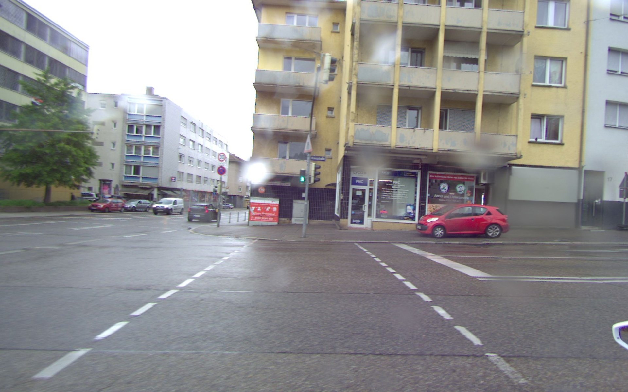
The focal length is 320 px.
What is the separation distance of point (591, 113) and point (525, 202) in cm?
586

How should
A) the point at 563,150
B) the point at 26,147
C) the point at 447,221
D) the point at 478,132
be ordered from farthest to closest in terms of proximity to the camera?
1. the point at 26,147
2. the point at 563,150
3. the point at 478,132
4. the point at 447,221

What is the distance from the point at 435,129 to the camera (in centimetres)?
1573

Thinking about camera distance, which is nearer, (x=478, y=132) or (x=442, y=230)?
(x=442, y=230)

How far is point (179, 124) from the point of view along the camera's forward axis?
168 ft

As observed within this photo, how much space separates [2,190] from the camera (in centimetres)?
3048

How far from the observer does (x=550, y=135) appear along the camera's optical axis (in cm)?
1755

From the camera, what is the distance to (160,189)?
47.0m

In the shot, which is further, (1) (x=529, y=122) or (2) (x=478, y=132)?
(1) (x=529, y=122)

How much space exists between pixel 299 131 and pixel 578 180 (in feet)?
53.4

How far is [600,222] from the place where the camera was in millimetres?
17553

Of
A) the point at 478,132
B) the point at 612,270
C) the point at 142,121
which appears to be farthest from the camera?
the point at 142,121

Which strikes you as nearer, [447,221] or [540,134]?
[447,221]

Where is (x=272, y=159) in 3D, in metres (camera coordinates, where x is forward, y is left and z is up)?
(21.88, 2.97, 2.51)

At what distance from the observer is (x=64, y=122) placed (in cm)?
2926

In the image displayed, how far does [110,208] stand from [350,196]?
1115 inches

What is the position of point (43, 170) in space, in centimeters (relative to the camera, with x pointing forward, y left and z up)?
(2790, 2366, 230)

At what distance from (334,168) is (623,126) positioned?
16567 millimetres

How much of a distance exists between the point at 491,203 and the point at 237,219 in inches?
838

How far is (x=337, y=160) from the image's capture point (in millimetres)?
21315

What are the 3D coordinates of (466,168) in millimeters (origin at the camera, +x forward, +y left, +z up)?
(17321, -8077, 1534)

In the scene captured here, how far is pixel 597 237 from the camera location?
14002mm

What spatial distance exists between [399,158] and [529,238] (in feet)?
22.5
